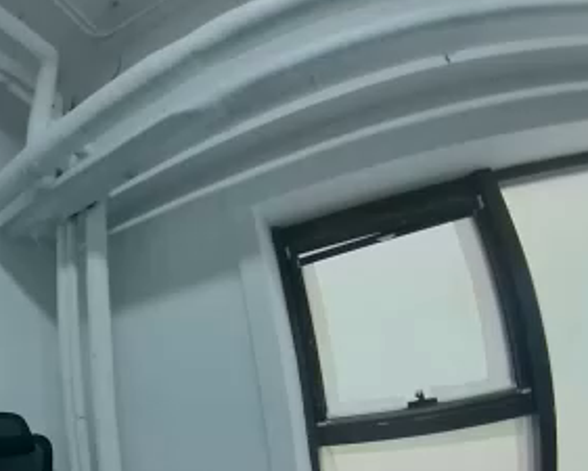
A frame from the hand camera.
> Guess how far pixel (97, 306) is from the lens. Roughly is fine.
99 centimeters
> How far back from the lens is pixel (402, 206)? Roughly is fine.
141 centimeters
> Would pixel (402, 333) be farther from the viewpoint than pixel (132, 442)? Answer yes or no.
yes
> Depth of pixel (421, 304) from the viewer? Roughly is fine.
132 centimeters
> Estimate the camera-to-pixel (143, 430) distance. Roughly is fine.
98 centimeters
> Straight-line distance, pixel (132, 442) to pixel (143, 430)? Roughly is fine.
8 centimeters
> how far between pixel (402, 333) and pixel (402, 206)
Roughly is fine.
52 centimeters
